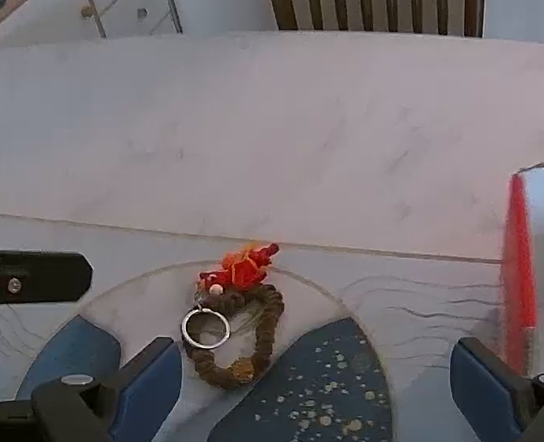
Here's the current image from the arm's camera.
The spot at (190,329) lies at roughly 373 millimeters from the camera.
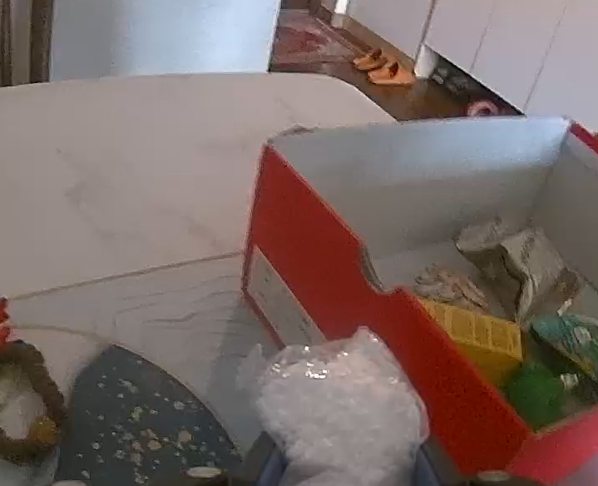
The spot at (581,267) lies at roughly 482 millimeters from the camera.
